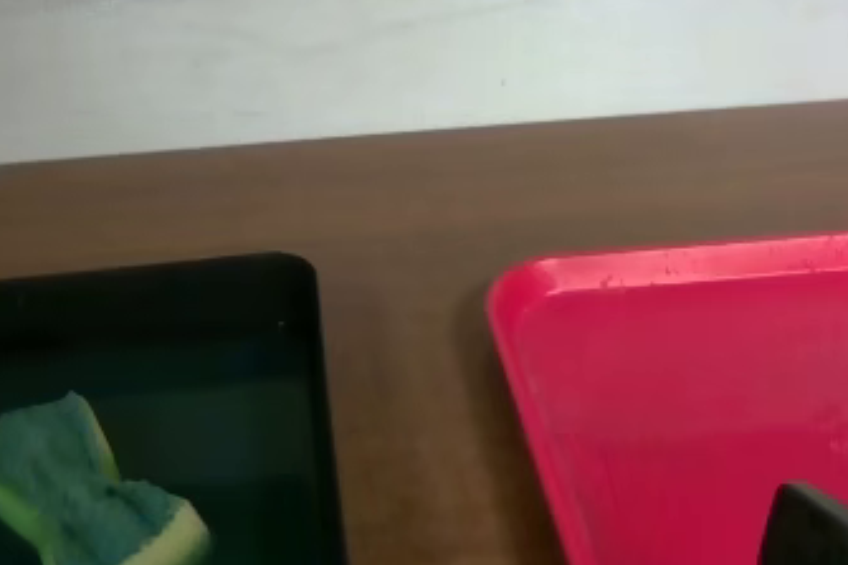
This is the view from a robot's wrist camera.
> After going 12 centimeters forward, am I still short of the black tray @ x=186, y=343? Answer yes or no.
yes
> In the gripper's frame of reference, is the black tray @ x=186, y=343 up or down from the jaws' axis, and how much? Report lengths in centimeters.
down 15.4 centimeters
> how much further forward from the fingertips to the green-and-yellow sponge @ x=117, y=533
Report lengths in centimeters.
13.9 centimeters
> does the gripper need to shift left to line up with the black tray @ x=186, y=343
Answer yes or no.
yes
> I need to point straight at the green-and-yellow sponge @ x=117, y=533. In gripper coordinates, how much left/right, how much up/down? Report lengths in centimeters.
left 8.5 centimeters, down 14.2 centimeters
